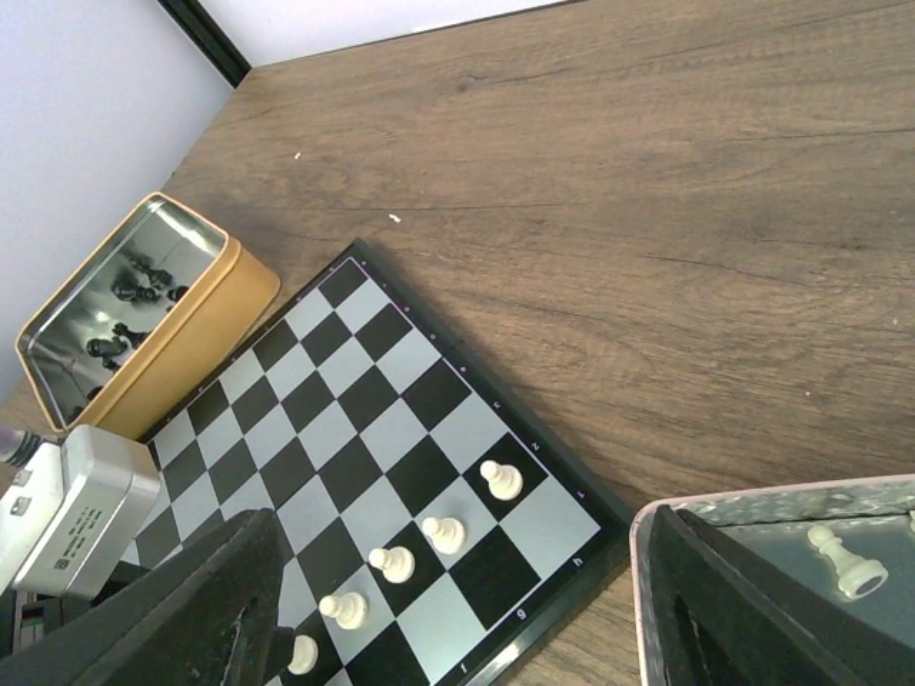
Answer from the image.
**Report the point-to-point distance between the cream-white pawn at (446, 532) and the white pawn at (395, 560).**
28 millimetres

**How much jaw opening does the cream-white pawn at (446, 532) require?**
18 millimetres

